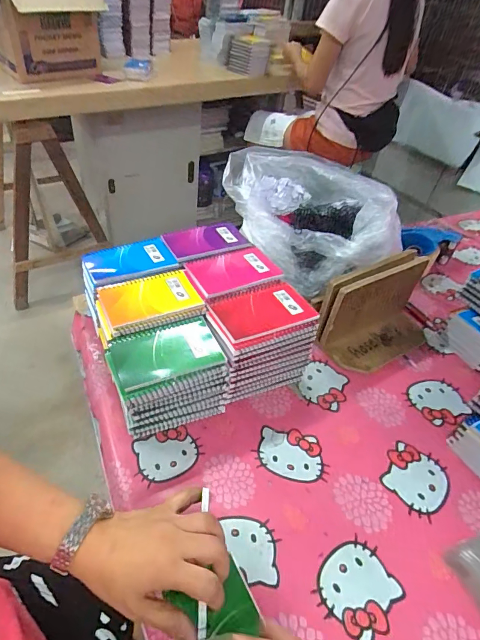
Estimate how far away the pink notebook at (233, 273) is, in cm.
59.6
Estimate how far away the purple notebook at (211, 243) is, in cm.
65.3
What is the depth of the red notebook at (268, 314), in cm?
53.9
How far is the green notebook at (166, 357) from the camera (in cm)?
48.9
